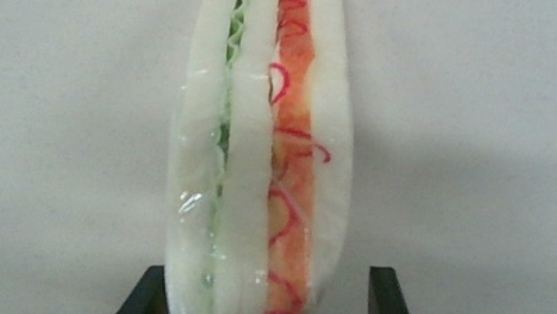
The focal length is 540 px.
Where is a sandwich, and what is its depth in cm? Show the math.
Location: (262, 220)
Endpoints: (166, 197), (348, 201)
Span in the image = √((348 - 166)² + (201 - 197)²) = 182 px
True span ≈ 4.7 cm
Distance = focal length × true span / span in the image = 540 × 4.7 / 182 = 13.9 cm
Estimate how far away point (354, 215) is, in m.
0.228
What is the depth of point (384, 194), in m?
0.228
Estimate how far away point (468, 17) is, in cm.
21.8
